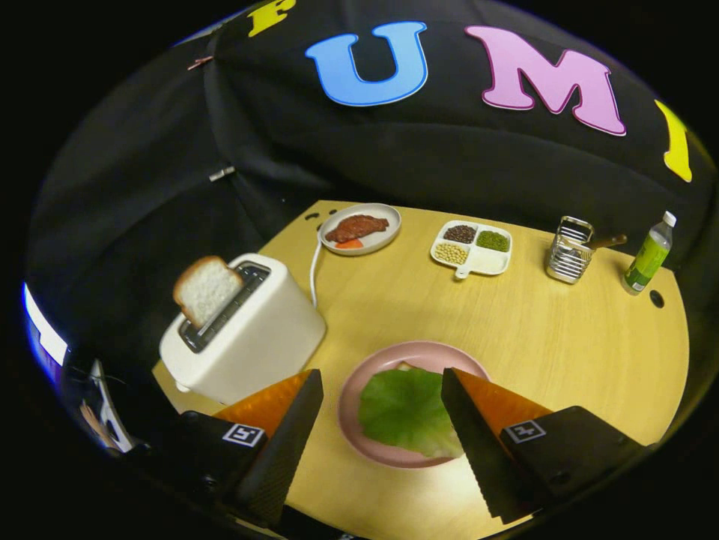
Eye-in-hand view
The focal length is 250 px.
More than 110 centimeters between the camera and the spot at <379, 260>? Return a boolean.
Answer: False
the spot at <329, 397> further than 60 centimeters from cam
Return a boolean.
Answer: False
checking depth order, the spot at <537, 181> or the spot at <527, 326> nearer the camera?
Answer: The spot at <527, 326>.
